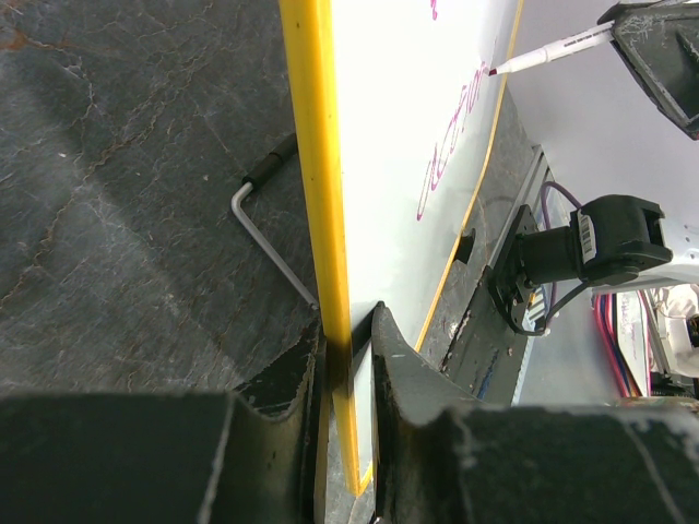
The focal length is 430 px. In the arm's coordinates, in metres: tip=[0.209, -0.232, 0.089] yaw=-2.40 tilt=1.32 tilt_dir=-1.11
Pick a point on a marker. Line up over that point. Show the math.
Marker: pixel (597, 35)
Where the gripper would land: (221, 344)
Error right in the image ≈ 0.128 m
Error up in the image ≈ 0.173 m
Image right, in the arm's axes = (cos(yaw), sin(yaw)) = (cos(-2.40), sin(-2.40)) = (-0.737, -0.675)
Image up, in the arm's axes = (-sin(yaw), cos(yaw)) = (0.675, -0.737)
Move = error right × image right + error up × image up = 0.128 × (-0.737, -0.675) + 0.173 × (0.675, -0.737) = (0.022, -0.214) m
Goal = tip + move = (0.209, -0.232) + (0.022, -0.214) = (0.231, -0.446) m
Length of the move = √(0.022² + (-0.214)²) = 0.215 m
Lined up to begin with (within 0.02 m)? 0.215 ≥ 0.02, so no
